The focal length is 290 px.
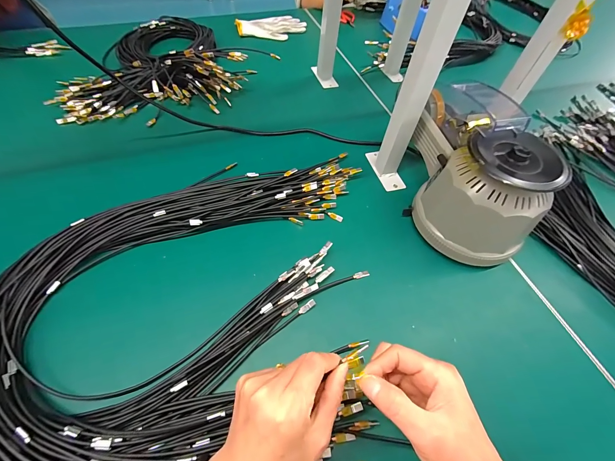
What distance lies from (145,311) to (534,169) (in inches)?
20.77

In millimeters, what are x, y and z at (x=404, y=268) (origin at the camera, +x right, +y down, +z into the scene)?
(140, 55, 415)

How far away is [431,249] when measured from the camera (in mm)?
430

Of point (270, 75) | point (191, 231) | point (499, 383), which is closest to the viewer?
point (499, 383)

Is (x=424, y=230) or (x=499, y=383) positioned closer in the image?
(x=499, y=383)

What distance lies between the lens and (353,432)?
11.87 inches

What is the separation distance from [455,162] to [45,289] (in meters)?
0.556

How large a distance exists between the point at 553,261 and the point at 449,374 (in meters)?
0.358

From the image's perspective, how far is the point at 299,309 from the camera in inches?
14.53

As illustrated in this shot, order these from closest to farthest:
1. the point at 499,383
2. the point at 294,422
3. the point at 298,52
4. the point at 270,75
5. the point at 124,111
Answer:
1. the point at 294,422
2. the point at 499,383
3. the point at 124,111
4. the point at 270,75
5. the point at 298,52

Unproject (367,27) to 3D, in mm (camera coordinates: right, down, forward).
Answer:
(191, -652, 906)

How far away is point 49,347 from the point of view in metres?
0.337

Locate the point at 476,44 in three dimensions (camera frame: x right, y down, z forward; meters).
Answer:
(0.475, -0.524, 0.798)

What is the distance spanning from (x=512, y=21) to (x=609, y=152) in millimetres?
719

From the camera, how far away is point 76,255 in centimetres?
39.0

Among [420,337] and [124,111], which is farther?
[124,111]

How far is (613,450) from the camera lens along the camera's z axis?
304 mm

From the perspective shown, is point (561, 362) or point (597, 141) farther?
point (597, 141)

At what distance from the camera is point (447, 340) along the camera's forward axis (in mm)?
366

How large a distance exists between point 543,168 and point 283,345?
381mm

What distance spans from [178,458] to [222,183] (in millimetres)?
356

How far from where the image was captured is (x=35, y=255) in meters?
0.371

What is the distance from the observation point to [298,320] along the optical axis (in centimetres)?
36.4
